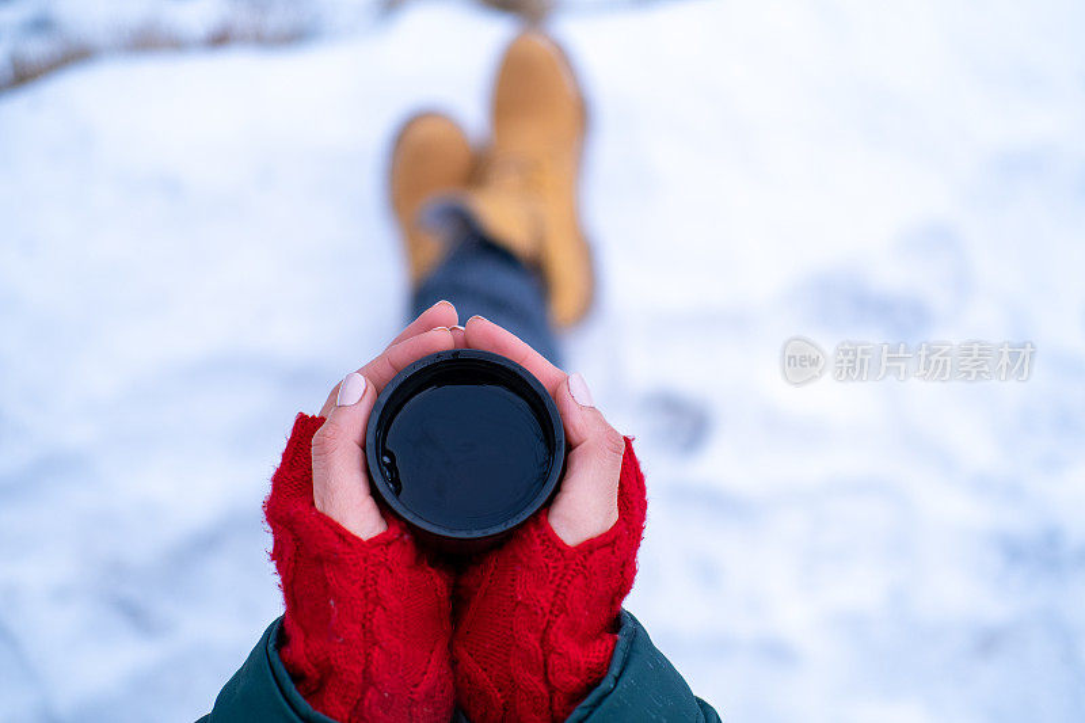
### Edge to edge, how wide is the tan leather boot at pixel column 539, row 172, in meters?
0.084 m.

### Edge to edge, how wide is the black takeaway coffee cup at pixel column 465, row 446, in meters?
0.085 m.

### How long is the tan leather boot at pixel column 539, row 172, as best you can tell, in meters?
0.235 m.

### What is the depth value of the red knitted cuff at pixel column 545, row 615, in meters?
0.396 m.

